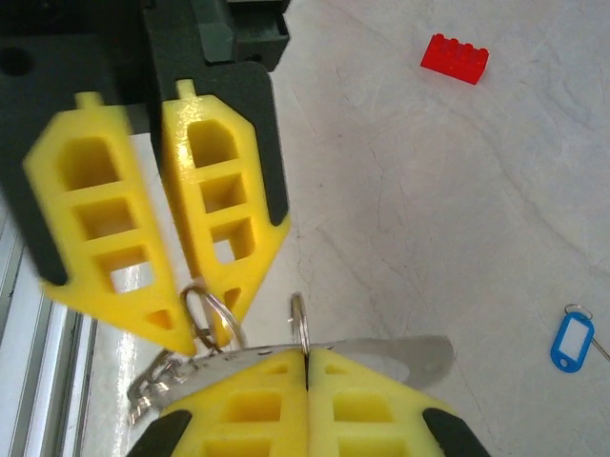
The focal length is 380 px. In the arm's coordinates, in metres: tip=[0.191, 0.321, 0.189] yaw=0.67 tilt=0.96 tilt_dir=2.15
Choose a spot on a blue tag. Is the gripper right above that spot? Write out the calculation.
Blue tag: at (575, 335)
Where the gripper would land: (275, 408)
Gap right in the image ≈ 0.224 m
Gap up in the image ≈ 0.048 m
Image right, in the arm's axes = (cos(yaw), sin(yaw)) = (cos(0.67), sin(0.67)) = (0.784, 0.621)
Image up, in the arm's axes = (-sin(yaw), cos(yaw)) = (-0.621, 0.784)
Move = gap right × image right + gap up × image up = 0.224 × (0.784, 0.621) + 0.048 × (-0.621, 0.784) = (0.146, 0.177) m
New position = tip + move = (0.191, 0.321) + (0.146, 0.177) = (0.337, 0.498) m
Length of the move = √(0.146² + 0.177²) = 0.229 m
Lined up (within 0.02 m)? 0.229 ≥ 0.02, so no
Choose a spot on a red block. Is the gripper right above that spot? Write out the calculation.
Red block: at (454, 59)
Where the gripper would land: (275, 408)
Gap right in the image ≈ 0.179 m
Gap up in the image ≈ 0.330 m
Image right, in the arm's axes = (cos(yaw), sin(yaw)) = (cos(0.67), sin(0.67)) = (0.784, 0.621)
Image up, in the arm's axes = (-sin(yaw), cos(yaw)) = (-0.621, 0.784)
Move = gap right × image right + gap up × image up = 0.179 × (0.784, 0.621) + 0.330 × (-0.621, 0.784) = (-0.065, 0.370) m
New position = tip + move = (0.191, 0.321) + (-0.065, 0.370) = (0.126, 0.691) m
Length of the move = √((-0.065)² + 0.370²) = 0.376 m
Lined up (within 0.02 m)? 0.376 ≥ 0.02, so no
